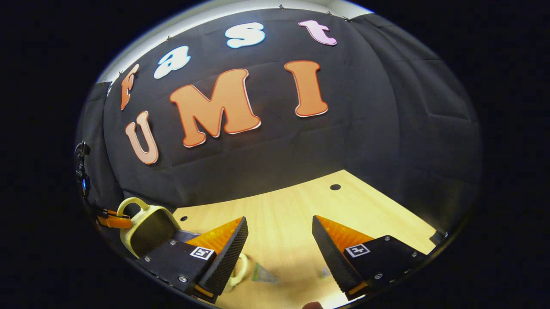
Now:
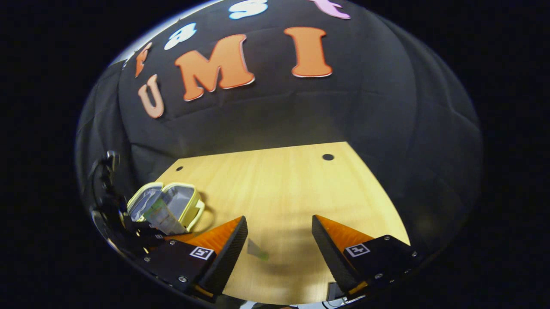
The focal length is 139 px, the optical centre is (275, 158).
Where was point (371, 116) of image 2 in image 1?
[362, 142]
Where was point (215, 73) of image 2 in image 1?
[218, 116]
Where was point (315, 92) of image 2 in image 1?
[314, 129]
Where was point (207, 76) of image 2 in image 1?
[209, 119]
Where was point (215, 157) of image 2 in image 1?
[223, 205]
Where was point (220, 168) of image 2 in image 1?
[236, 217]
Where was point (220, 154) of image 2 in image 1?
[226, 201]
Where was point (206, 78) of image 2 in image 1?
[208, 121]
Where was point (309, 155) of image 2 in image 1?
[317, 188]
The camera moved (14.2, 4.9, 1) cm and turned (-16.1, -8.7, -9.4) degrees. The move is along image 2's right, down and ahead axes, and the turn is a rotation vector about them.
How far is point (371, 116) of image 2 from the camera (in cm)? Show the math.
In image 1: (362, 142)
Lens distortion: too large to triangulate
Depth ≈ 54.3 cm
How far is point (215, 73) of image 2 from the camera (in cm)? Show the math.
In image 1: (218, 116)
Lens distortion: too large to triangulate
Depth ≈ 44.6 cm
